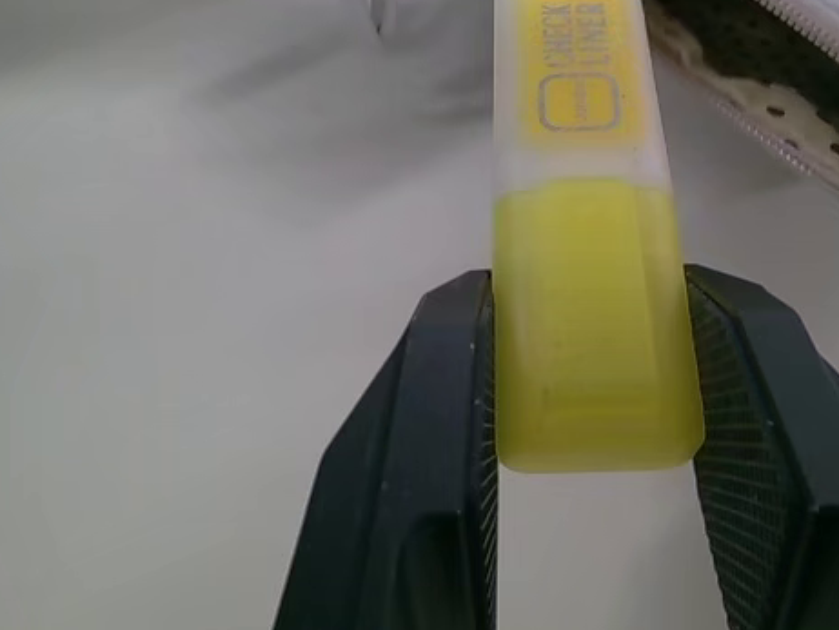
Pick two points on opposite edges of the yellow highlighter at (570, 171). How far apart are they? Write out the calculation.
True span ≈ 2.4 cm
Opposite edges: (496, 174), (666, 169)
Span in the image = √((666 − 496)² + (174 − 169)²) = 170 px
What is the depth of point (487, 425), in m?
0.07
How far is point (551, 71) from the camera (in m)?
0.11
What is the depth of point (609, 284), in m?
0.09
